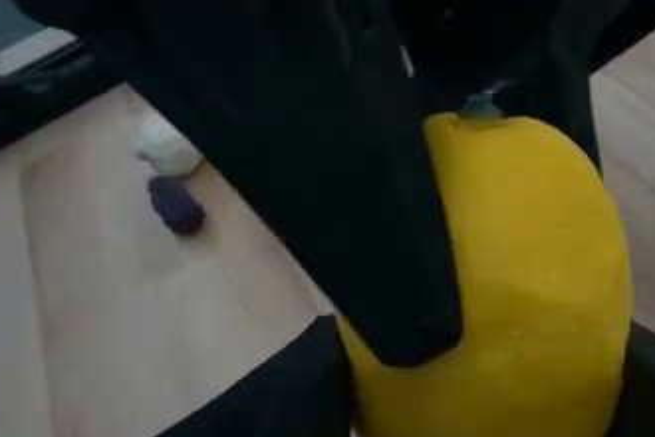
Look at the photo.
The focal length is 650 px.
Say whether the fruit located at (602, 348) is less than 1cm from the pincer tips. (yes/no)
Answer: no
